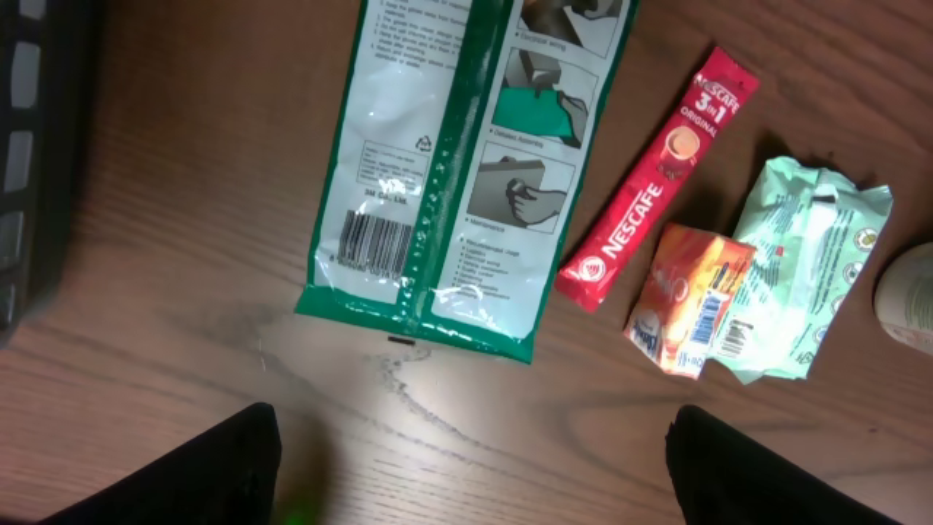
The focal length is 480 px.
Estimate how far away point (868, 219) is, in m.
0.256
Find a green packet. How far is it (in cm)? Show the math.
Pixel: (481, 78)
Edge pixels: (338, 129), (580, 181)
Apparent span = √((580 − 338)² + (181 − 129)²) = 248 px
Actual span ≈ 13.0 cm
Depth = focal length × actual span / apparent span = 480 × 13.0 / 248 = 25.2 cm
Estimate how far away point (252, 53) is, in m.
0.243
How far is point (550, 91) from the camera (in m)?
0.239
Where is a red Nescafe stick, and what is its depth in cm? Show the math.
Pixel: (723, 86)
Edge pixels: (570, 296), (738, 65)
Apparent span = √((738 − 570)² + (296 − 65)²) = 286 px
Actual span ≈ 15.4 cm
Depth = focal length × actual span / apparent span = 480 × 15.4 / 286 = 25.8 cm
